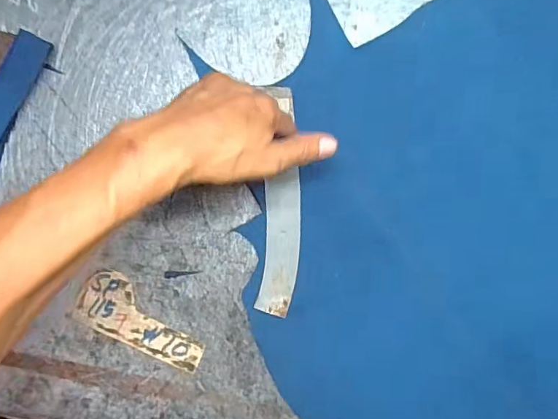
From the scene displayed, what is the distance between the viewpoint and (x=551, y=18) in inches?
16.85

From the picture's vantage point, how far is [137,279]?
0.428 metres

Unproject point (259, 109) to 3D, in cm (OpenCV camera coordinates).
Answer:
(-1.4, -7.0, 31.6)

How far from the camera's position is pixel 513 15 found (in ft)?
1.416

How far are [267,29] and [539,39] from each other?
0.261 meters

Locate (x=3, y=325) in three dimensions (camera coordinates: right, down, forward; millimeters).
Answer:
(-145, 61, 238)

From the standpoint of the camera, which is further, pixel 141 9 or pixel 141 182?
pixel 141 9

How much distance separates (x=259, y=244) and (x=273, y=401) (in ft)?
0.485

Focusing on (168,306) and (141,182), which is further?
(168,306)

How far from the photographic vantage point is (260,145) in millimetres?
306

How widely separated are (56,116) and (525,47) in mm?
453

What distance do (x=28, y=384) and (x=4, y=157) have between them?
0.214 m

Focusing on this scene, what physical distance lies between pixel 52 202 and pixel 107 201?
2.9 centimetres

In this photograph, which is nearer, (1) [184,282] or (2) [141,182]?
(2) [141,182]

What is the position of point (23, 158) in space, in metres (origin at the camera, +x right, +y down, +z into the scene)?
(-0.242, -0.049, 0.428)

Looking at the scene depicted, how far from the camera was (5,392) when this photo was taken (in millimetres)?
421

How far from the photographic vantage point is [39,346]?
0.424 m

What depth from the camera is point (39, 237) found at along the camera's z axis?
242mm

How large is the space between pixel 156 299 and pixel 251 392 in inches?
4.92

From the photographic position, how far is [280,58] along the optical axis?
42.6 centimetres

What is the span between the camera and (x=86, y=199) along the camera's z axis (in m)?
0.254
